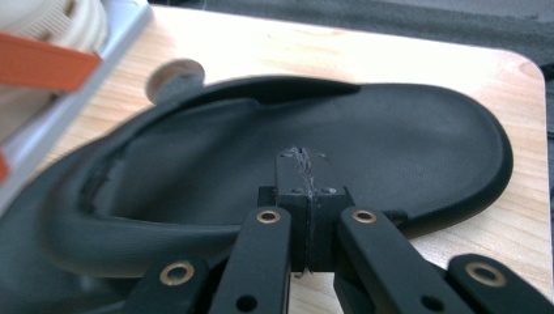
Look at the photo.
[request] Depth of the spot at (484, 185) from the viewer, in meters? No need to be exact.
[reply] 0.13 meters
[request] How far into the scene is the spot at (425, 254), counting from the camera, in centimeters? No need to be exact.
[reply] 15 centimeters
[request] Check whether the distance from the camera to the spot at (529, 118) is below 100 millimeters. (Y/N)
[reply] N
